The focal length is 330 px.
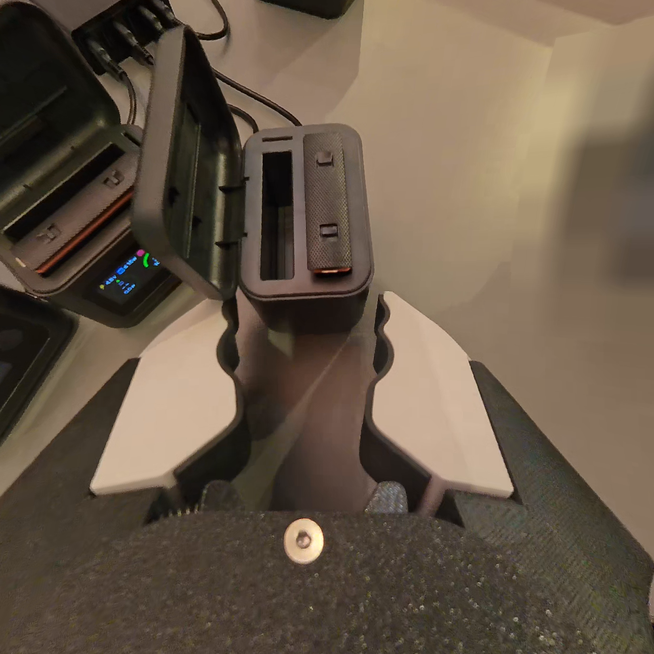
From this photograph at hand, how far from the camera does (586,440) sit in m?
0.142

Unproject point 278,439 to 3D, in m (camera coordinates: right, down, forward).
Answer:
(-0.022, 0.049, 0.143)

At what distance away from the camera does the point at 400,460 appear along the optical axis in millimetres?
68

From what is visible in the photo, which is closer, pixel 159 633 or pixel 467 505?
pixel 159 633

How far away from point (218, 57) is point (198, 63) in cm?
14.9

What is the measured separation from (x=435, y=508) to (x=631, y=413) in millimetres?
131

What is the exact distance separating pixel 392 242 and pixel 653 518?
15.2 centimetres

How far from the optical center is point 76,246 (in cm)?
11.4

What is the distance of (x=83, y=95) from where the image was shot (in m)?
0.126

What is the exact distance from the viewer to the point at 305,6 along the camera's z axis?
0.214m

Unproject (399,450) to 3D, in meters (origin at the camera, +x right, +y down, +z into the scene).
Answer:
(0.014, 0.025, 0.068)

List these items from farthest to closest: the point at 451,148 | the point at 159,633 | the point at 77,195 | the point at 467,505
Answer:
the point at 451,148 > the point at 77,195 > the point at 467,505 > the point at 159,633

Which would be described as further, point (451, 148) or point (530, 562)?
point (451, 148)

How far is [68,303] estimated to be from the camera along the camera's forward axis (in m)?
0.119

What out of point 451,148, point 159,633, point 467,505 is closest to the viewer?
point 159,633

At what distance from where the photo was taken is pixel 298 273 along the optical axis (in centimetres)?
11.1

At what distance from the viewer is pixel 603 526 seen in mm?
59

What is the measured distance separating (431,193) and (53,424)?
0.220 m

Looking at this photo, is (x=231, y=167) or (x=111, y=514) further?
(x=231, y=167)

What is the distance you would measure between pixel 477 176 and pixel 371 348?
0.371ft

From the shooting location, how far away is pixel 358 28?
0.214 m

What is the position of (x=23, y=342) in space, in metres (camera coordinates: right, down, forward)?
(-0.132, 0.007, 0.133)

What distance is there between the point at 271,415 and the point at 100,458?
0.286 ft
